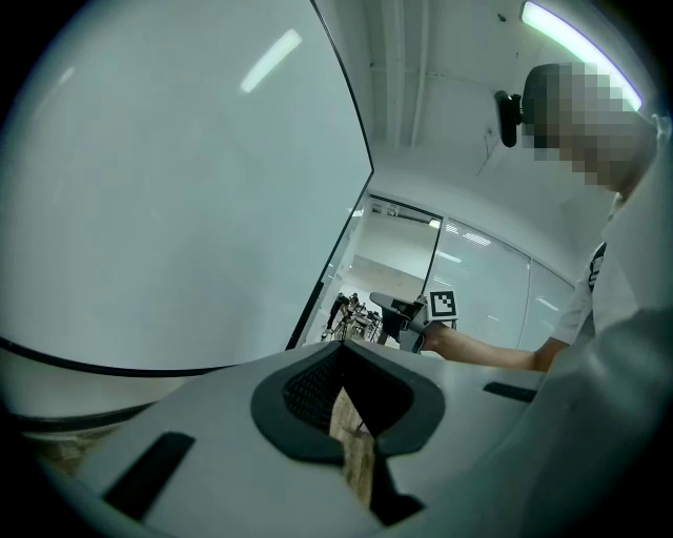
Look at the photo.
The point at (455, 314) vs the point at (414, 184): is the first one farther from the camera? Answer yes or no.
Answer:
No
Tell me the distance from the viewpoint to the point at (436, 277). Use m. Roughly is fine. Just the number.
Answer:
1.4
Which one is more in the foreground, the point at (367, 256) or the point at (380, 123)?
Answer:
point at (380, 123)
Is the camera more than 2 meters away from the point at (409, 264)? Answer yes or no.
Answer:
Yes
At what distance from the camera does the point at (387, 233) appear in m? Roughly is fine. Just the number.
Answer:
3.4
